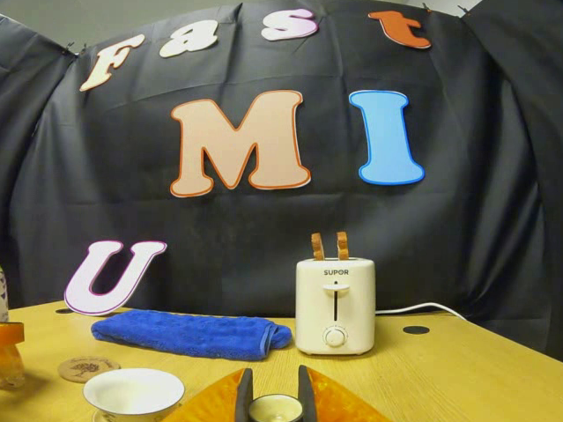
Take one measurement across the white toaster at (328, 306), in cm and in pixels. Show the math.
Physical size: about 13.3 cm
Edge pixels: (295, 306), (374, 306)
Size in pixels = 374 - 295 = 79 px
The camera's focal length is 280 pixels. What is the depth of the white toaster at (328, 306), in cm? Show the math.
Depth = focal length * physical size / size in pixels = 280 * 13.3 / 79 = 47.1 cm
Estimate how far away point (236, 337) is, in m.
0.47
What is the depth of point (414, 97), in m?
0.65
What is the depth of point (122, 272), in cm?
85.7
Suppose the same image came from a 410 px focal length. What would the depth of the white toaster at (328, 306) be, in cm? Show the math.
Depth = focal length * physical size / size in pixels = 410 * 13.3 / 79 = 69.0 cm
